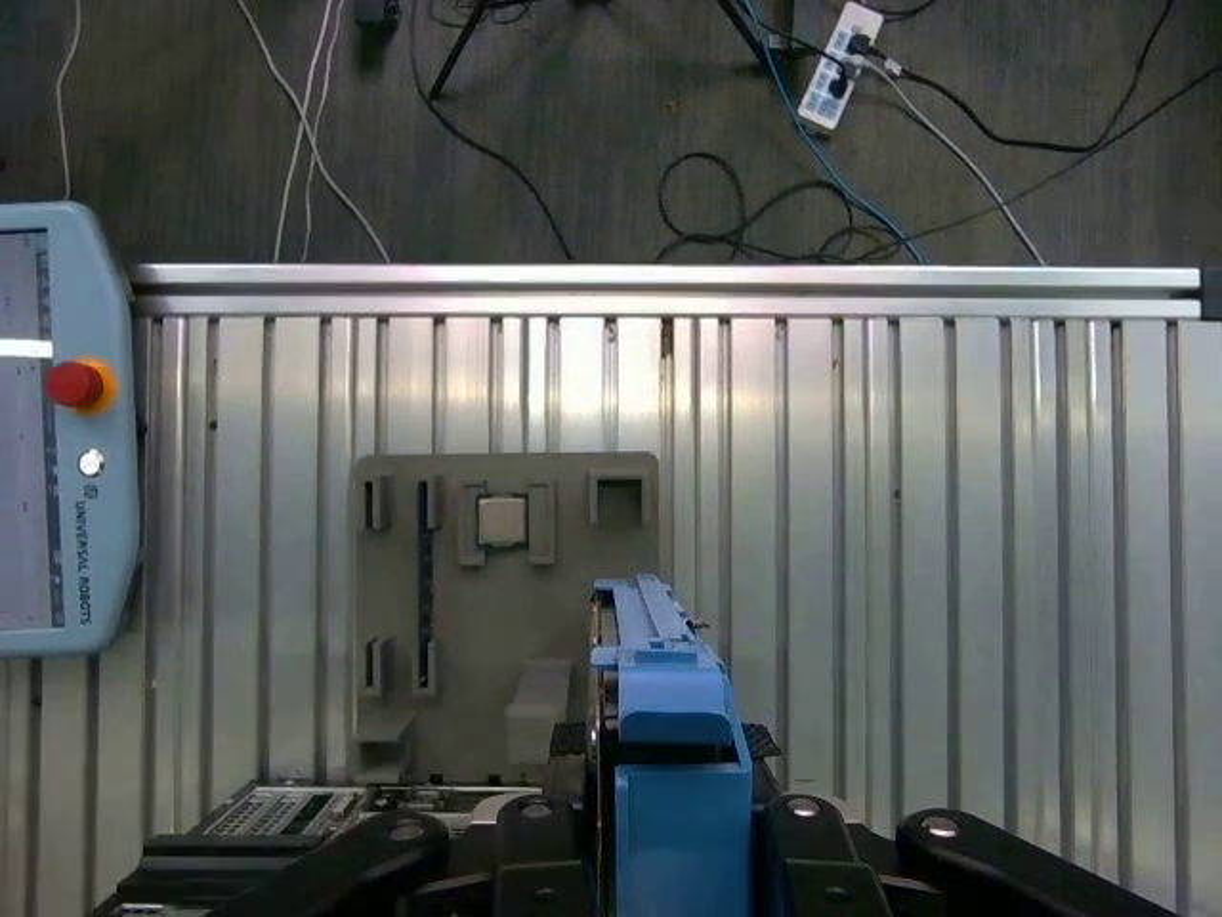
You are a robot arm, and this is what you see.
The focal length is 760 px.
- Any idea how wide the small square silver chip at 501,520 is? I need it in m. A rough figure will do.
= 0.03
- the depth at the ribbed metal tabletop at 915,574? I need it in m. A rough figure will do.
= 0.53
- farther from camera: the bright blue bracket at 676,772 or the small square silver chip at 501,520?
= small square silver chip
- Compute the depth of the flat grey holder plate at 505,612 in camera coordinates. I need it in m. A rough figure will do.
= 0.52
